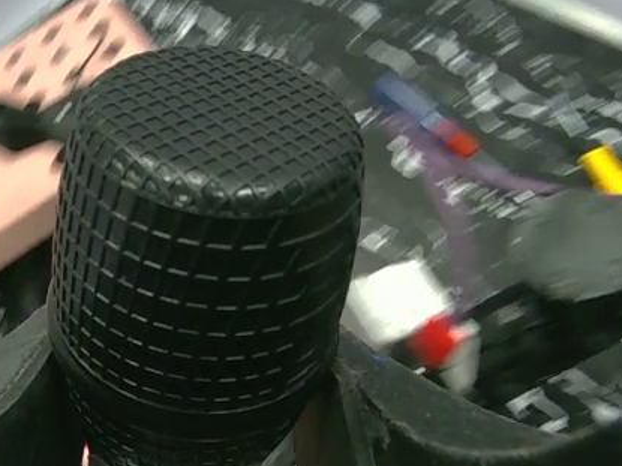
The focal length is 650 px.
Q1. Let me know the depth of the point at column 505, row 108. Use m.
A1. 0.654 m

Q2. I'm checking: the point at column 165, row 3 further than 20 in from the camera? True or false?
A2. true

